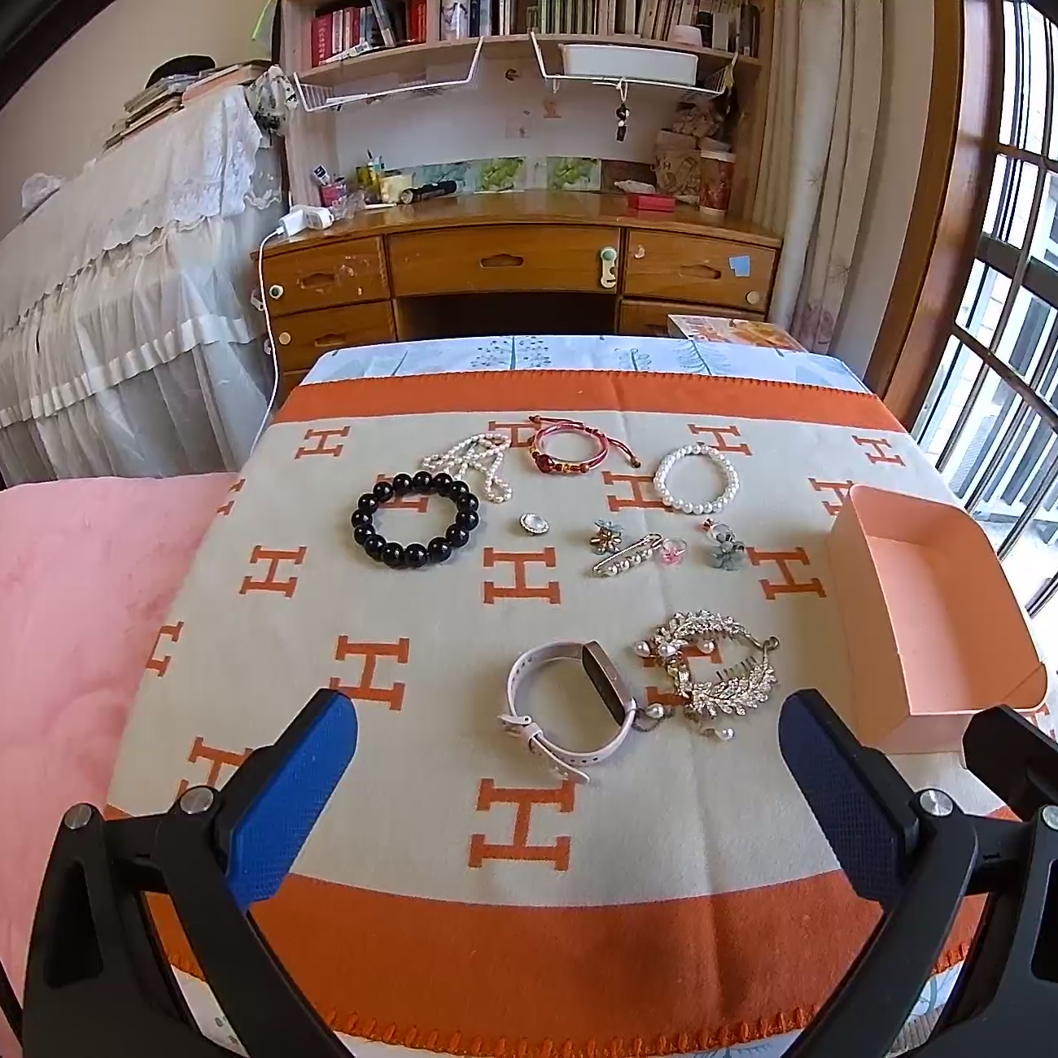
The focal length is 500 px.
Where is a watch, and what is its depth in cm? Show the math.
Location: (600, 670)
Endpoints: (530, 750), (607, 655)
Apparent span = √((607 - 530)² + (750 - 655)²) = 122 px
Actual span ≈ 6.0 cm
Depth = focal length · actual span / apparent span = 500 · 6.0 / 122 = 24.6 cm
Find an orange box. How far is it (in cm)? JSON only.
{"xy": [939, 640], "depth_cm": 27.0}
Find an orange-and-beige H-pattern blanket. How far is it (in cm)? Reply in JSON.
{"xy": [469, 902], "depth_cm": 18.0}
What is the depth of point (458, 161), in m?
1.116
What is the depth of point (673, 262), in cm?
90.0
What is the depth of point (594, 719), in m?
0.243
